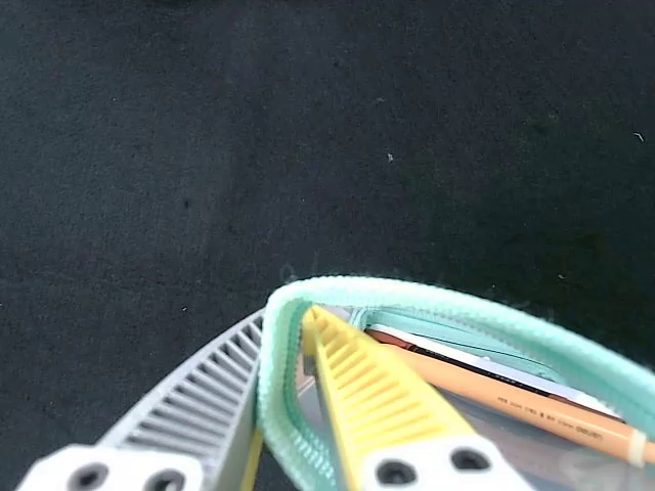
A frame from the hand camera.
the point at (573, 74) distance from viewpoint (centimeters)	29.5
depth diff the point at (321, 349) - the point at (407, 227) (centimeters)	-16.3
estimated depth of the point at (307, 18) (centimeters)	30.2
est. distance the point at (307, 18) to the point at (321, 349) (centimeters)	25.2
